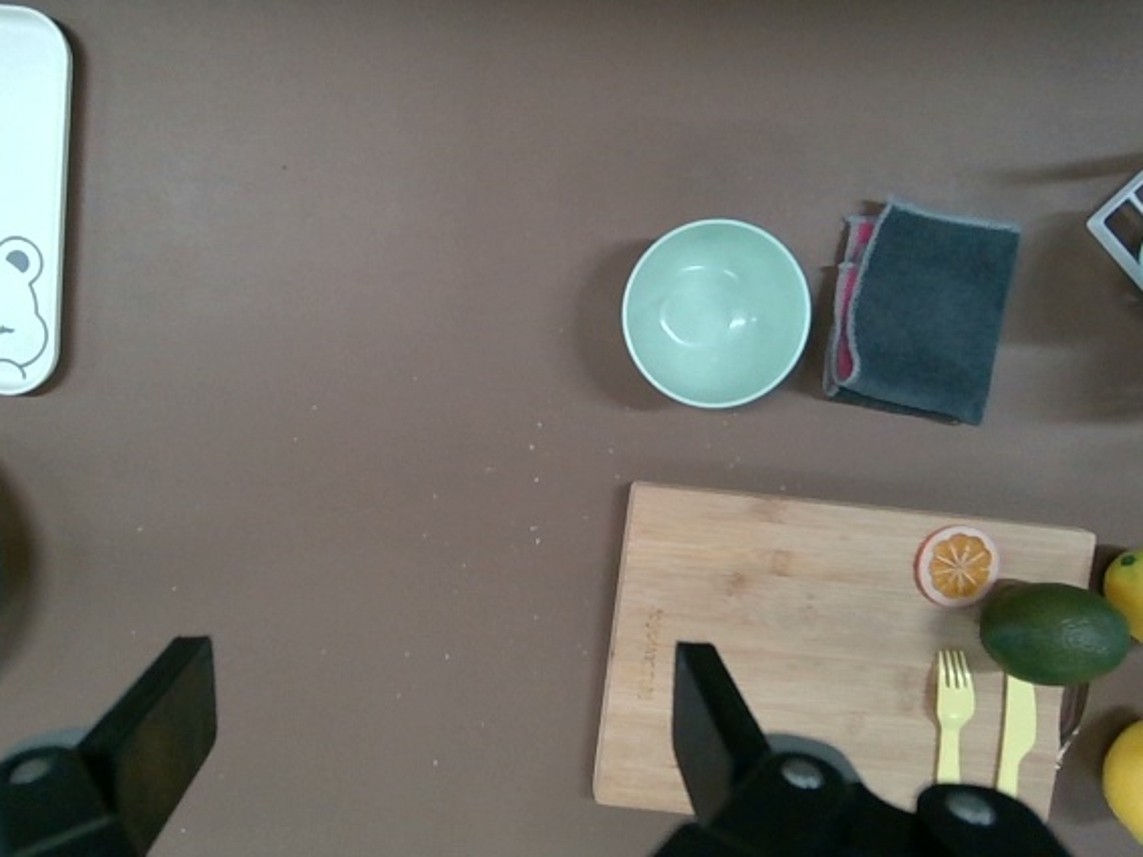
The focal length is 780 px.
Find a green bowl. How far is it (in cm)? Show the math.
Location: (714, 297)
Endpoints: (623, 313), (809, 313)
Size in the image = 809 − 623 = 186 px
Actual size ≈ 11.7 cm
Depth = focal length × actual size ÷ size in the image = 780 × 11.7 ÷ 186 = 49.1 cm
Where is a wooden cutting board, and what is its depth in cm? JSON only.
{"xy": [801, 589], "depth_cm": 54.8}
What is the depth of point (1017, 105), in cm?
53.5
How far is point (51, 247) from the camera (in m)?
0.548
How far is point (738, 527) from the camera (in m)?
0.545
